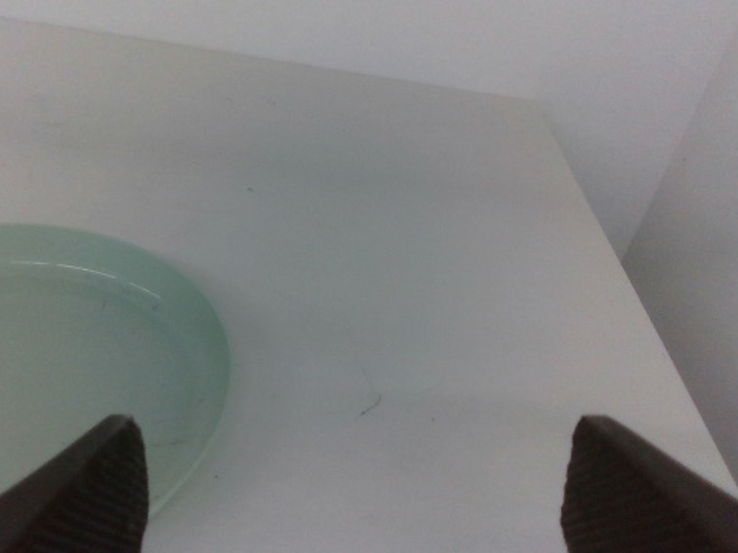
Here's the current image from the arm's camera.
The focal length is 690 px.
estimated 3D distance, pixel (560, 175) to the mint-green bowl near (3, 369)	401 mm
estimated 3D distance, pixel (117, 261) to pixel (180, 97)	226 mm
estimated 3D distance, pixel (425, 171) to pixel (249, 48)	228 mm
estimated 3D distance, pixel (425, 214) to pixel (701, 277)	299 mm
